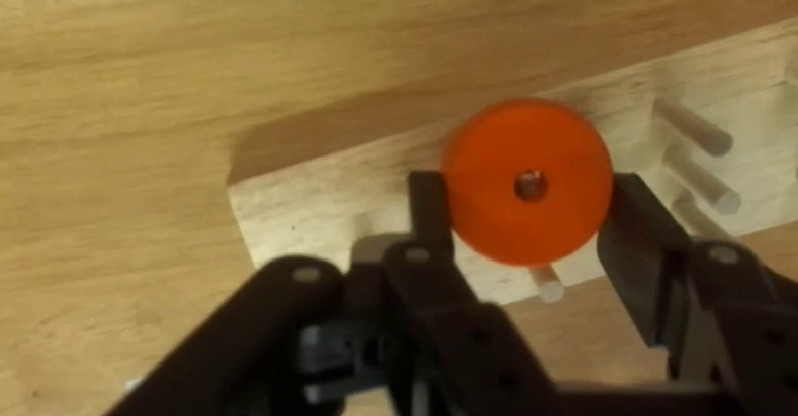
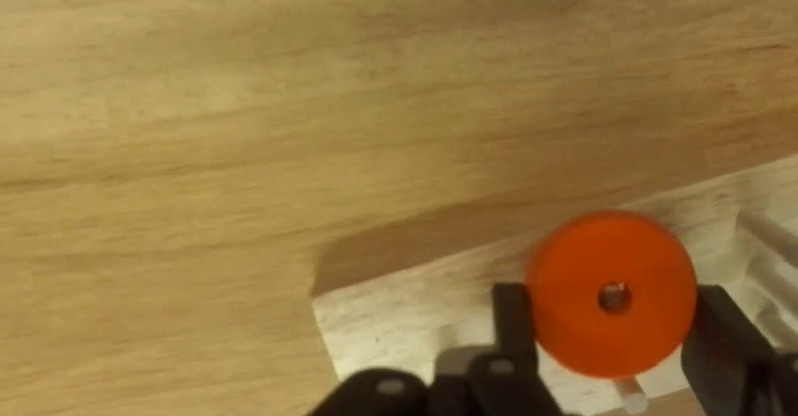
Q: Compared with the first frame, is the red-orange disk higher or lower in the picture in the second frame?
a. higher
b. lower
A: b
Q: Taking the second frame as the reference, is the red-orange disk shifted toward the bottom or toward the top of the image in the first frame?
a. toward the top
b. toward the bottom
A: a
